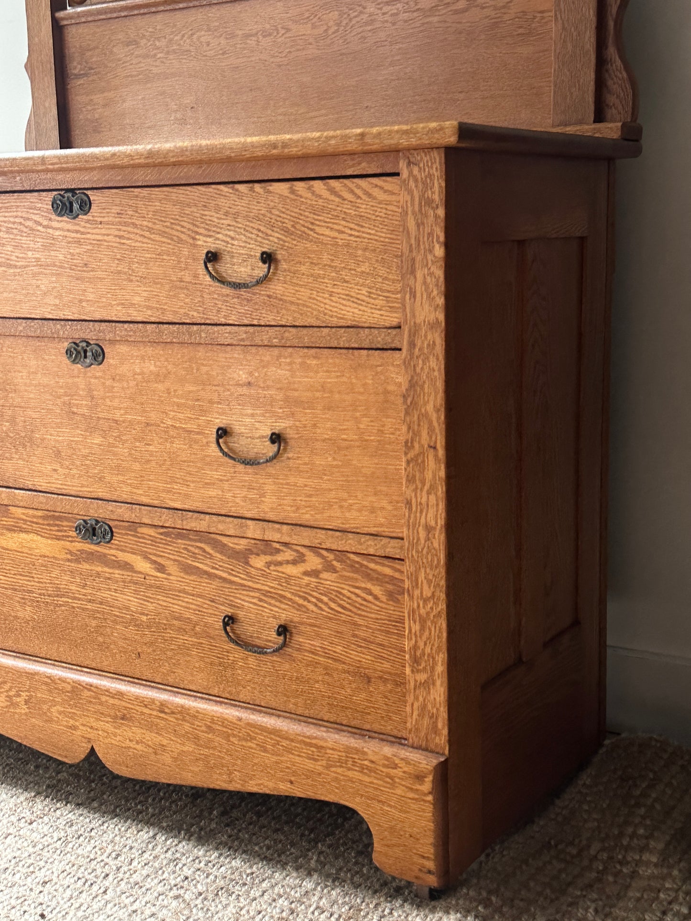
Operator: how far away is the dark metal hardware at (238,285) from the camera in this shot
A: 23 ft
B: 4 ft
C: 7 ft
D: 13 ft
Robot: C
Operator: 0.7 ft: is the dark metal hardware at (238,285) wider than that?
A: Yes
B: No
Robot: B
